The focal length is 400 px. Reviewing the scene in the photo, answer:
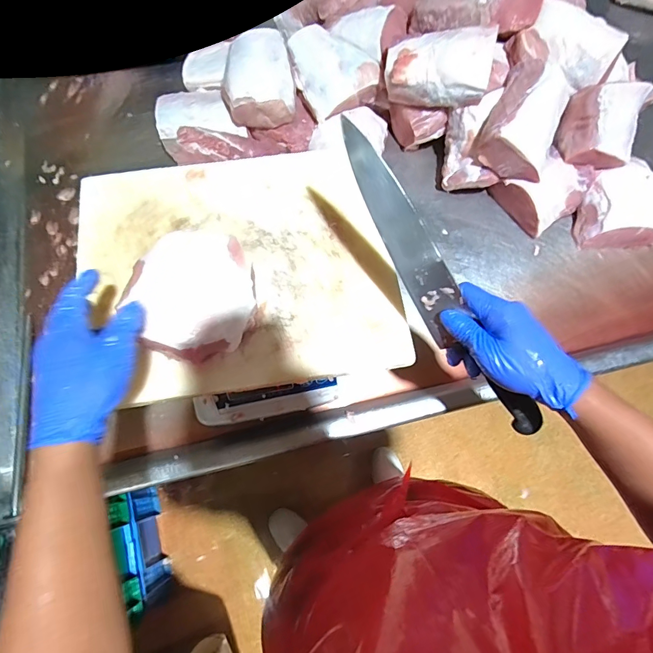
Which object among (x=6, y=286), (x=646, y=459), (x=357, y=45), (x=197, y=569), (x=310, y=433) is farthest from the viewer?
(x=197, y=569)

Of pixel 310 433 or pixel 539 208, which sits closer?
pixel 310 433

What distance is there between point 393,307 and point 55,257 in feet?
1.942

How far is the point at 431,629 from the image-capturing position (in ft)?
0.643

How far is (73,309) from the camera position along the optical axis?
0.336 meters

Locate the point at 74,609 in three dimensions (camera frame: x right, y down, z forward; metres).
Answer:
(-0.168, 0.189, 0.266)

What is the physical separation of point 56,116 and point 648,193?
1124 mm

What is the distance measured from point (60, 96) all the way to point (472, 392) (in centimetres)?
96.9

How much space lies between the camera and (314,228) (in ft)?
1.652

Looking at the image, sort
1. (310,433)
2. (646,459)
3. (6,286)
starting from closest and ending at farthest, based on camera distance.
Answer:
(646,459) → (310,433) → (6,286)

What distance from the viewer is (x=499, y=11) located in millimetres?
666

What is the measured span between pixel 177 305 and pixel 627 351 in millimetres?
667

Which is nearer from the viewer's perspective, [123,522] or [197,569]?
[123,522]

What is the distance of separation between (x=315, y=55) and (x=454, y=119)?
0.895 ft

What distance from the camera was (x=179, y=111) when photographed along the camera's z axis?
27.59 inches

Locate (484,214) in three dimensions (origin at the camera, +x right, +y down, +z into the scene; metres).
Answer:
(0.291, -0.206, 0.734)

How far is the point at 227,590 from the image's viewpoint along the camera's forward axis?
48.96 inches

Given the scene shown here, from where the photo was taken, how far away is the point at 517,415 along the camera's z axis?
1.386ft

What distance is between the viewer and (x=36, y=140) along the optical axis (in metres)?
0.755

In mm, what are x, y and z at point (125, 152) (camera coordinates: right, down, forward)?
(-384, -334, 764)

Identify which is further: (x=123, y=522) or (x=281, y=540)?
(x=281, y=540)

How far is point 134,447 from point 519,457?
121.8 cm

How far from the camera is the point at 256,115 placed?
691 mm
